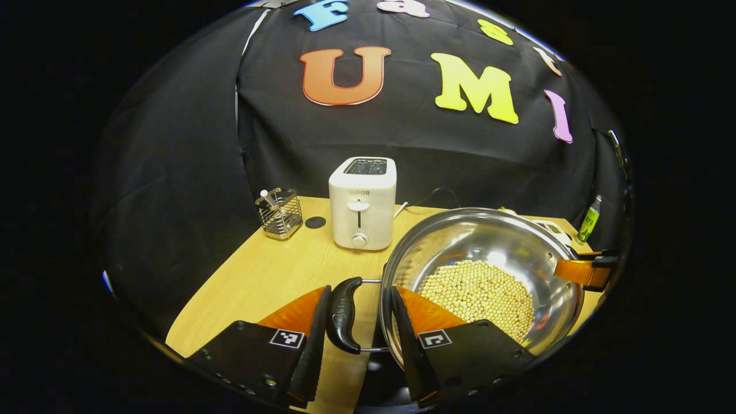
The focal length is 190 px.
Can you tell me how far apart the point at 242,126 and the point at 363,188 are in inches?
22.65

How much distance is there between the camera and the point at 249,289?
0.239m

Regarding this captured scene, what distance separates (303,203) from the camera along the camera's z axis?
0.556 meters

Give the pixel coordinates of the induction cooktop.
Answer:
(377,377)

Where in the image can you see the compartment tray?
[553, 227]

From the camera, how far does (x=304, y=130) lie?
0.532 meters

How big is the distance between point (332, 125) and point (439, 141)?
0.358 metres

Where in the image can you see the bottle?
[589,217]

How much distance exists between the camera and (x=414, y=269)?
0.204m

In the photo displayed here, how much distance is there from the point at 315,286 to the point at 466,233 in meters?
0.254

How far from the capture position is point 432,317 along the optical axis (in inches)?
3.28

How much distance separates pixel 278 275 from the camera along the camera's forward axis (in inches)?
11.00

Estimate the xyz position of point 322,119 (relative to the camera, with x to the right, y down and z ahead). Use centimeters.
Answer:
(-14.0, -33.0, 51.8)

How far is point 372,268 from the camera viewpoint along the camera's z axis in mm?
317

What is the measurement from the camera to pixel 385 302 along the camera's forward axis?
0.387 feet

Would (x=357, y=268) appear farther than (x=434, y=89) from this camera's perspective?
No

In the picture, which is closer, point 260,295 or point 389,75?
point 260,295

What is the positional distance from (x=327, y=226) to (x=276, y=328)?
379mm

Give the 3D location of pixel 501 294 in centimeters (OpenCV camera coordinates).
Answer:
(17.9, 12.8, 16.9)

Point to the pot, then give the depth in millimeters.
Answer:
(483, 275), 203 millimeters

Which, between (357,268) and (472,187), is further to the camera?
(472,187)
